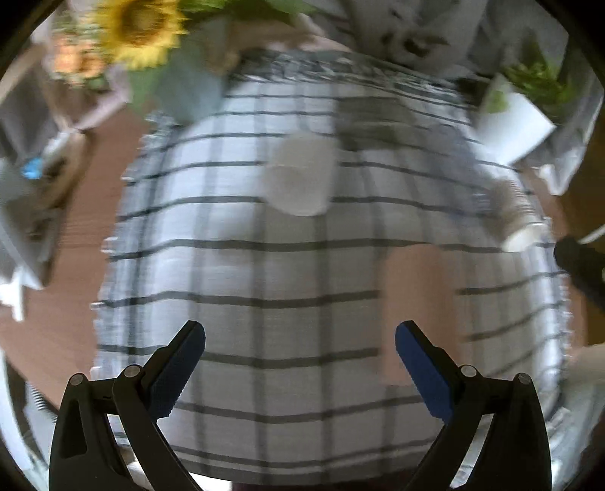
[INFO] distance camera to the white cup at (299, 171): 0.177 m
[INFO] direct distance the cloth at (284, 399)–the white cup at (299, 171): 0.195 m
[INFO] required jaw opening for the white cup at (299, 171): 0.061 m
